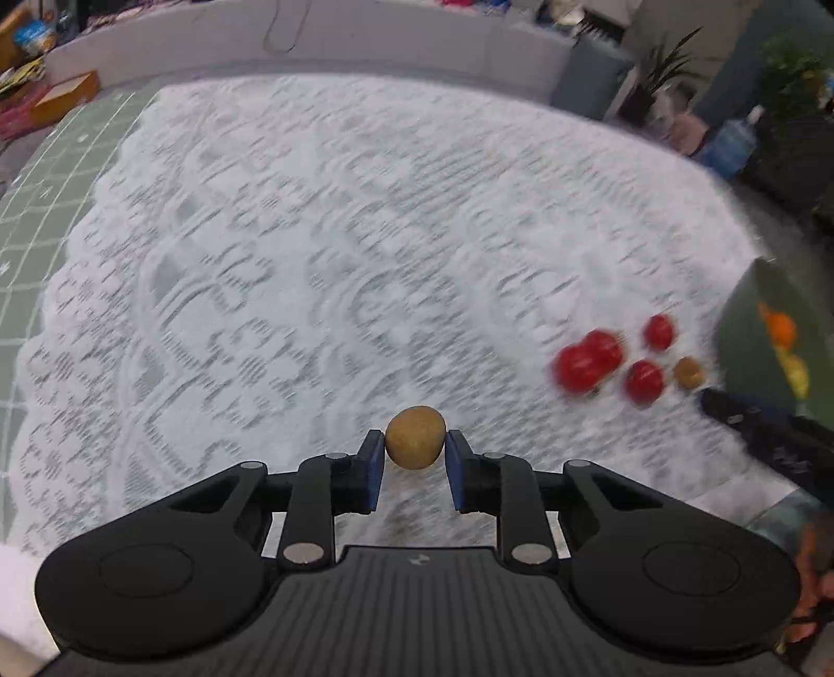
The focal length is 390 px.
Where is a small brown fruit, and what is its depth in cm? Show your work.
Location: (415, 436)
Edges: (405, 469), (424, 405)
Size in the image = sqrt((424 - 405)^2 + (469 - 405)^2) = 67 px
True size: about 2.7 cm
Depth = focal length * true size / size in the image = 390 * 2.7 / 67 = 15.7 cm
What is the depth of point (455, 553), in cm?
6.2
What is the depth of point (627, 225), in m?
0.360
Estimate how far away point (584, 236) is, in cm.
32.9
